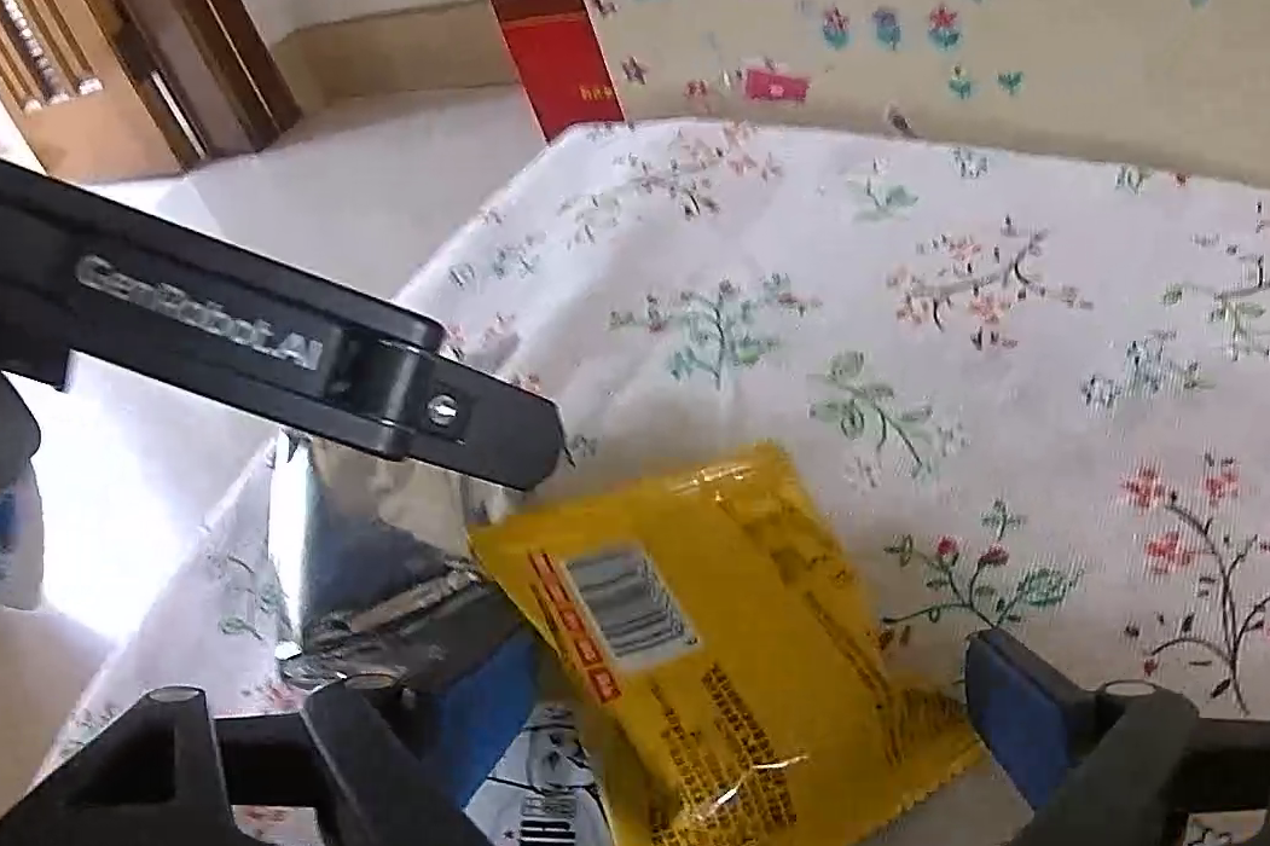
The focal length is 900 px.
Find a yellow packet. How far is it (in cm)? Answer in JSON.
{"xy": [703, 645], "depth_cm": 13.1}
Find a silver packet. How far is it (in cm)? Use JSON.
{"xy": [366, 562], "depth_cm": 14.5}
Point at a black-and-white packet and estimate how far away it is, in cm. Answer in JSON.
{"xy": [549, 828], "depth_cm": 15.7}
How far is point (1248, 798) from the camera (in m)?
0.077
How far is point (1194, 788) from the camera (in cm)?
7.9
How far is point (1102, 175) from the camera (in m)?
0.257
